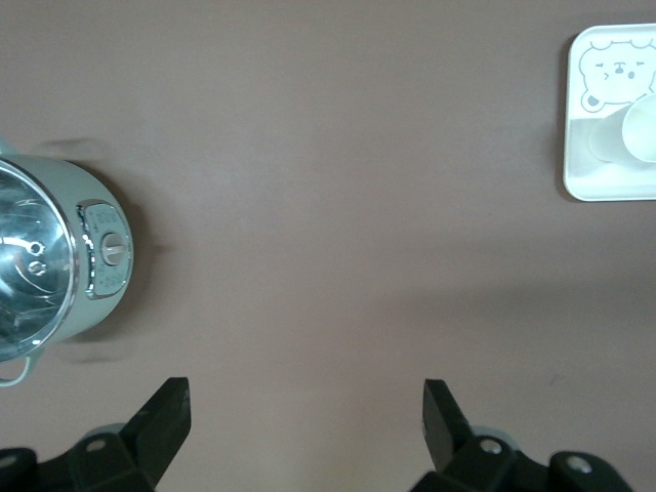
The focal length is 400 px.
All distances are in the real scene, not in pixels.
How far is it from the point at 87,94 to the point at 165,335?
0.356 meters

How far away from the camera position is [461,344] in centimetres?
56.7

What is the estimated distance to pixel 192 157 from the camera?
1.809 feet

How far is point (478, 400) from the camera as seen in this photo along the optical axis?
575 millimetres

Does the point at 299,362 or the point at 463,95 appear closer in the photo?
the point at 463,95

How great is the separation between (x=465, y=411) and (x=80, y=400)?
1.900ft

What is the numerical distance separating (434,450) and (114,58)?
2.034ft

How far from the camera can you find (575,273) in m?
0.549

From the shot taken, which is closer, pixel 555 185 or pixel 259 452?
pixel 555 185

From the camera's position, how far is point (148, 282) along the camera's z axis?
57.4 centimetres

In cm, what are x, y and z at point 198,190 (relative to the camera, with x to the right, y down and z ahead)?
(-18.6, -8.5, 55.6)

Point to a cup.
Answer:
(641,134)

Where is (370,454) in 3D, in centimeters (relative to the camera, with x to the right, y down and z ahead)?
(5.9, 30.5, 59.1)

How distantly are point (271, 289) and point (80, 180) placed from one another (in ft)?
0.915

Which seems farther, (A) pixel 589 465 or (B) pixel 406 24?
(B) pixel 406 24

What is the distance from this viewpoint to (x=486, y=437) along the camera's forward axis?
11.2 cm

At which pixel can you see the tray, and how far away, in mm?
(584,154), 528 mm

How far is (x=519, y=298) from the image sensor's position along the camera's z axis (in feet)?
1.825

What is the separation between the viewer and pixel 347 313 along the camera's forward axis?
568 millimetres
